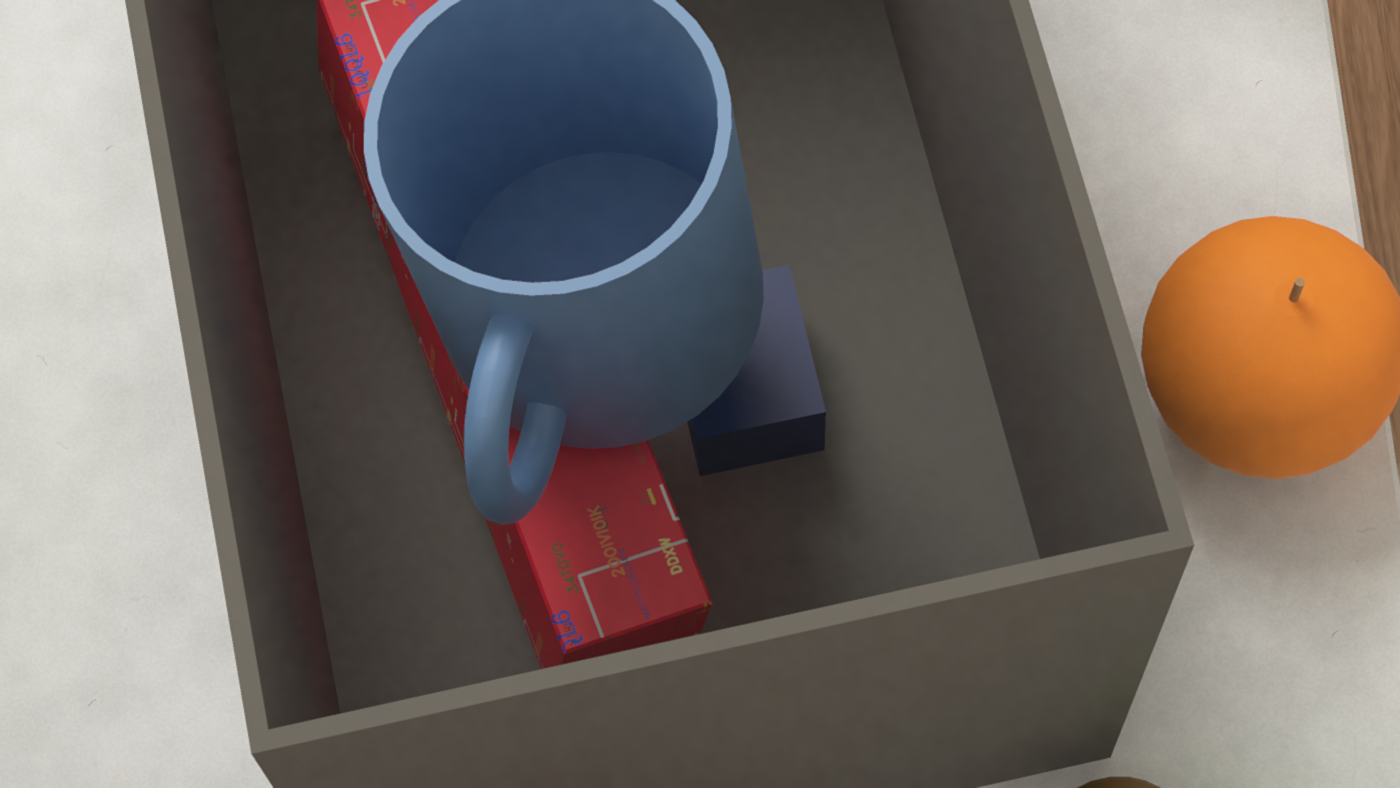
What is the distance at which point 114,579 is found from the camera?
79.1 cm

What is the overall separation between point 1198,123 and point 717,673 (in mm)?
292

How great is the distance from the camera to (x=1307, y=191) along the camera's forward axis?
2.708 ft

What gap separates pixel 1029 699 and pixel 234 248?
237mm

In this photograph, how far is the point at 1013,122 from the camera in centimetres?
68.5

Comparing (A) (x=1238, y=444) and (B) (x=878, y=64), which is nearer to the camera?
(A) (x=1238, y=444)

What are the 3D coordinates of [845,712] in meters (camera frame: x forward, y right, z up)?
(0.667, 0.033, -0.073)

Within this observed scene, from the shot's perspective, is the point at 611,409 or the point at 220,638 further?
the point at 220,638

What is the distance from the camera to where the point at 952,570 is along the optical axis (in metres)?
0.783

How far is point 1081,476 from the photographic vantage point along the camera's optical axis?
0.696 meters

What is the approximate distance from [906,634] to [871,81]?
260mm

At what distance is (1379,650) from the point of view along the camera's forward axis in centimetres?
77.4

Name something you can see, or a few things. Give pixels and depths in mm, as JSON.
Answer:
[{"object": "mug", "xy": [562, 195], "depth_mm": 746}]

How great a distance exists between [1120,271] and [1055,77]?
6.4 centimetres

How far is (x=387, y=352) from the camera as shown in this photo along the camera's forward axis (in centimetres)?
81.1

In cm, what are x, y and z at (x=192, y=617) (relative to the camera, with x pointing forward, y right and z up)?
(78.7, -13.7, -6.0)

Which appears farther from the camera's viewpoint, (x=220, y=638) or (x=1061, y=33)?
(x=1061, y=33)

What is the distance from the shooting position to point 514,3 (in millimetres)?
673
